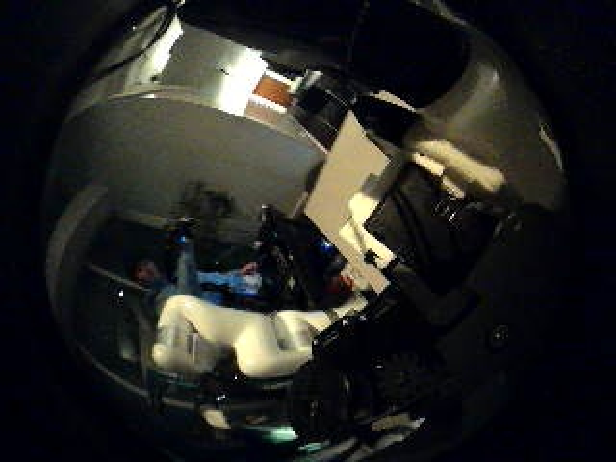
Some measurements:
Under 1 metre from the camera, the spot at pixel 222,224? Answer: no
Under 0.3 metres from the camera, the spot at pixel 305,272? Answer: no
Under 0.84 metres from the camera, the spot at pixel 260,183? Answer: no
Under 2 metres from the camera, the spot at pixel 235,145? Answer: yes
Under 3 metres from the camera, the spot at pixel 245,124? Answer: yes
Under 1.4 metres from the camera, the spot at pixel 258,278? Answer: yes
